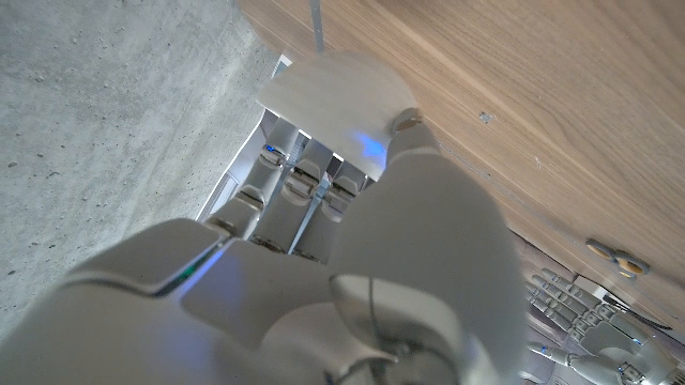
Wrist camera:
A string stretched from the point at (195,71) to the point at (188,138) would measure 0.18 metres.
Seen from the camera, of the point at (188,138) and the point at (70,51) the further one is the point at (188,138).
When the point at (466,96) and the point at (226,106) are compared by camera distance, the farther is the point at (226,106).
From where the picture was taken, the point at (195,71) is about 0.53 metres away.
Of the point at (397,48) and the point at (596,347), the more distant from the viewpoint is the point at (596,347).
The Euclidean distance from the point at (226,106) to the point at (397,48) measures 0.62 metres.
